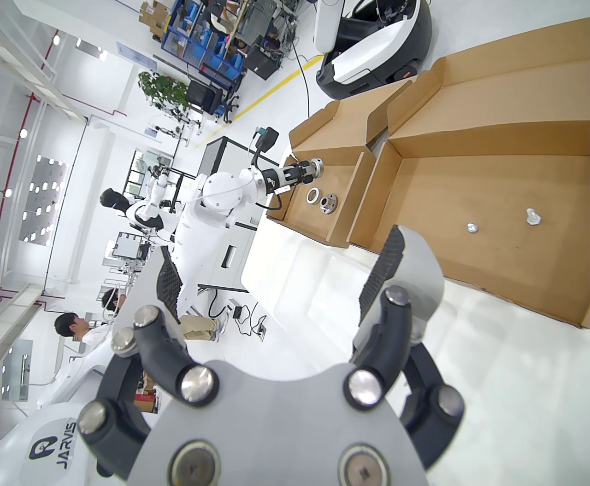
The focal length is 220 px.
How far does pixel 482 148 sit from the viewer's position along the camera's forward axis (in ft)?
1.037

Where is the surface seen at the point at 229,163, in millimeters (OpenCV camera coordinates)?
(-251, -338, 1022)

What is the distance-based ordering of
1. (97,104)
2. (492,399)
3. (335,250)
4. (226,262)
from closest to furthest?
1. (492,399)
2. (335,250)
3. (226,262)
4. (97,104)

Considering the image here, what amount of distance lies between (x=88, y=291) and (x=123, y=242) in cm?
148.7

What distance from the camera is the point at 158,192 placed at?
71.06 inches

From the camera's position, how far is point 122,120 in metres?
5.117

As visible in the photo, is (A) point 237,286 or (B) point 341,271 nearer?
(B) point 341,271

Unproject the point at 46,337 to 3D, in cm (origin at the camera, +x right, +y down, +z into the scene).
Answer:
(-525.5, 223.0, 461.9)

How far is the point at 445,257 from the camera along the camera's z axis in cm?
34.2

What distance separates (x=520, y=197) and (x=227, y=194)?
469 millimetres

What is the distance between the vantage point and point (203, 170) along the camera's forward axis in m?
1.090

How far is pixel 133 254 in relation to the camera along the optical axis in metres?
5.311

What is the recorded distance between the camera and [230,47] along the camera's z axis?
394.0 cm

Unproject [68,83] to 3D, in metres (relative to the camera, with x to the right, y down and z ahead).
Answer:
(-4.558, -3.303, 4.342)

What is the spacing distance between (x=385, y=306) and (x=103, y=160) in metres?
6.866

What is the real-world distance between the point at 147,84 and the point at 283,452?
6235 millimetres

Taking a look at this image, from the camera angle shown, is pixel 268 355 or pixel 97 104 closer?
pixel 268 355

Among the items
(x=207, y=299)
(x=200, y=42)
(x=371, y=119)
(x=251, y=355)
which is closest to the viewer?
(x=371, y=119)

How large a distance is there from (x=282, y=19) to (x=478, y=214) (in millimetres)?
4349

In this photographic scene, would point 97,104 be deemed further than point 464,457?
Yes

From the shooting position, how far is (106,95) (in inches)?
188.76

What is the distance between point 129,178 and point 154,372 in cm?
649.0

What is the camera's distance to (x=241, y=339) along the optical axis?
2.296m
